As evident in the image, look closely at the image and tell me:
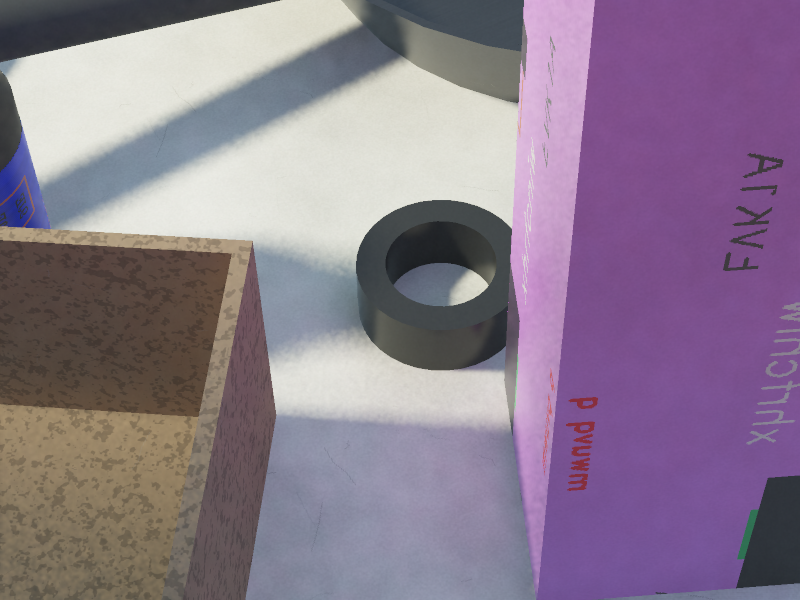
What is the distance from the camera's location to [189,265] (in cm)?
40.5

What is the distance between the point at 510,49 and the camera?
48.7 centimetres

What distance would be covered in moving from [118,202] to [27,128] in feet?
0.15

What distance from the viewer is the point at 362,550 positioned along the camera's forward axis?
0.43 meters

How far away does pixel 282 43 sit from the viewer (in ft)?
1.83

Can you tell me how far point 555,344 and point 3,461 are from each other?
7.06 inches

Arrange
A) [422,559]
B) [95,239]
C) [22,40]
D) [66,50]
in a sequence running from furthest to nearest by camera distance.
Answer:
1. [66,50]
2. [22,40]
3. [422,559]
4. [95,239]

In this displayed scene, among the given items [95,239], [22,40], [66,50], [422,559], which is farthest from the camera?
[66,50]

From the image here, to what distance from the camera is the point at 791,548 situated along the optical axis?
0.41 metres

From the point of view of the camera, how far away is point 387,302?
1.511 feet

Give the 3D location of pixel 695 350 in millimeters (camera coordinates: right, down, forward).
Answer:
(61, 11, 340)

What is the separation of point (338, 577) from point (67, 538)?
73mm

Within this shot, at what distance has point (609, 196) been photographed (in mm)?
300

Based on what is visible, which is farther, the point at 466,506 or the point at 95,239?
the point at 466,506

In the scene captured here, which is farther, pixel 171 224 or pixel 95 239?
pixel 171 224

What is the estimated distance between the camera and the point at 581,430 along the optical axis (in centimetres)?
36.0

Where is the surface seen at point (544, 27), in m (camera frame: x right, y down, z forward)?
(0.029, -0.054, 0.326)

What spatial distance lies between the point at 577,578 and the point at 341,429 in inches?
3.27

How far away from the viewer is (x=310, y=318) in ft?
1.58

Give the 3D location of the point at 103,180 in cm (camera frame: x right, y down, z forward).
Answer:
(-9.4, -3.8, 51.8)

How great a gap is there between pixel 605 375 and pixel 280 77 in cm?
23.6

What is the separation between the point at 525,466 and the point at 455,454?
32 millimetres

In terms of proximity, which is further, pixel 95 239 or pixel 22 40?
pixel 22 40
